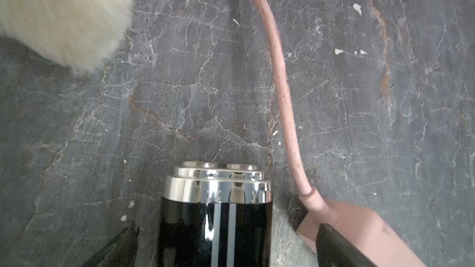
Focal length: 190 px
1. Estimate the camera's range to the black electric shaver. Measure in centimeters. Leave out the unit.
7.4
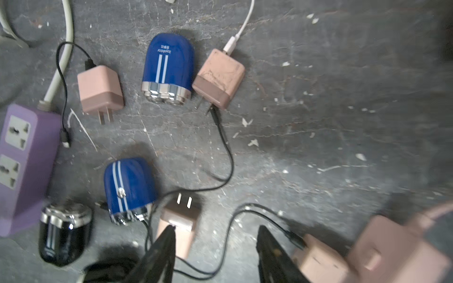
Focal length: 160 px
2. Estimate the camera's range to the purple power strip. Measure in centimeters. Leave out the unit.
20.5
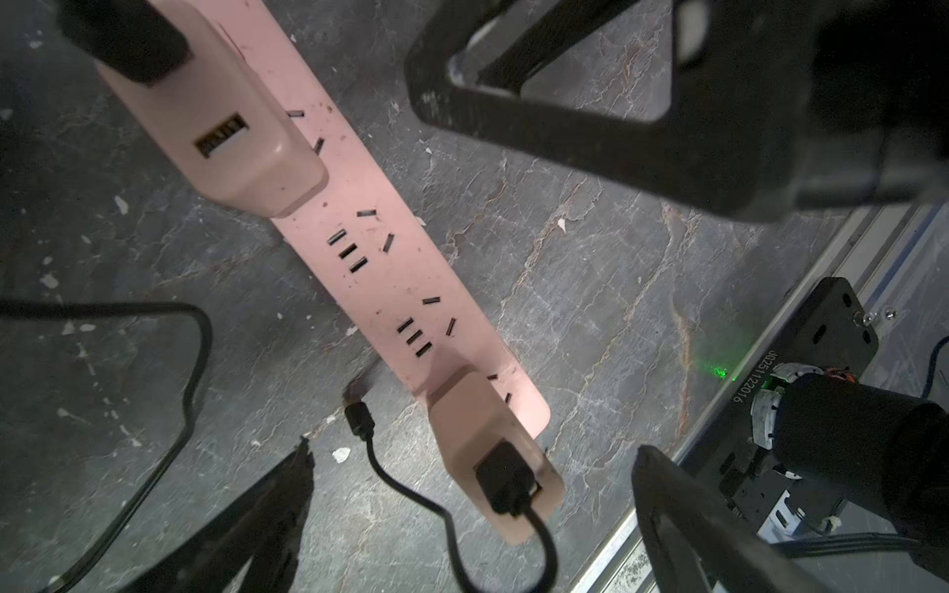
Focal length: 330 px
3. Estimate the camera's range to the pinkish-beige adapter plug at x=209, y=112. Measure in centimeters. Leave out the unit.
7.8
